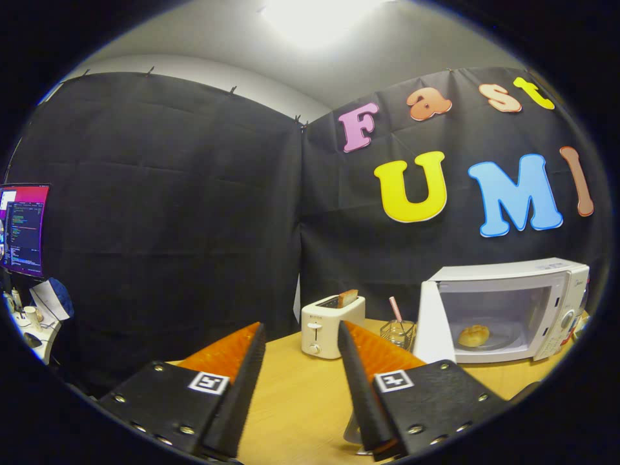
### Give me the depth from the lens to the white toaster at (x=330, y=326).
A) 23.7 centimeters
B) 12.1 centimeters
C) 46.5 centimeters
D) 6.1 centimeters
C

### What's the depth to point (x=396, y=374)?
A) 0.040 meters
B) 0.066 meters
B

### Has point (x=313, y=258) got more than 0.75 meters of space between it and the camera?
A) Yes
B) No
A

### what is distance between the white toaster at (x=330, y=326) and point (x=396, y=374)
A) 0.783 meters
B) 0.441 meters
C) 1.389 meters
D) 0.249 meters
B

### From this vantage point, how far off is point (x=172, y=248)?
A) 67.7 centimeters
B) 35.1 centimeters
A

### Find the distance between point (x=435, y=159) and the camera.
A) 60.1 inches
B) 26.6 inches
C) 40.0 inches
B

